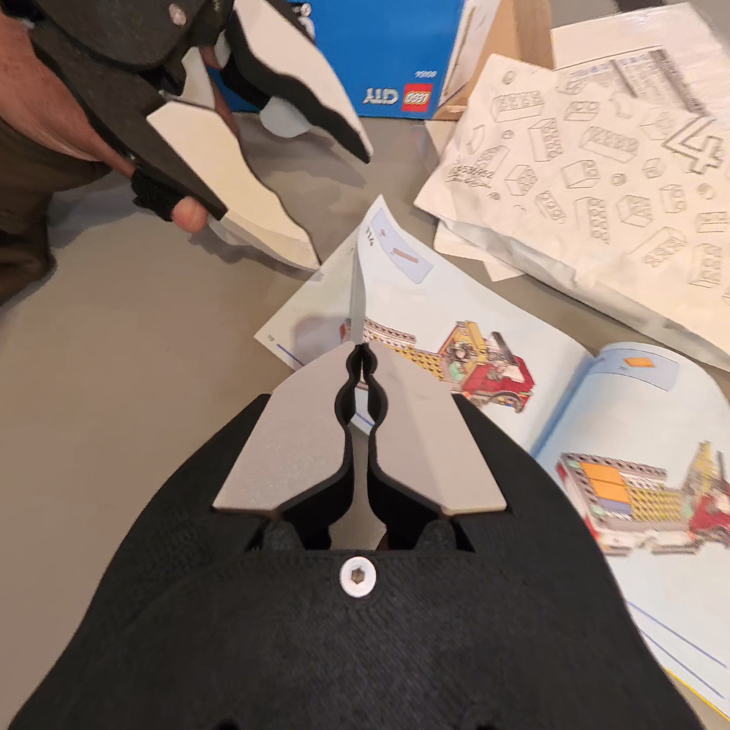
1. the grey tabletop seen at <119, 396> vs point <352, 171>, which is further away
I'd go with point <352, 171>.
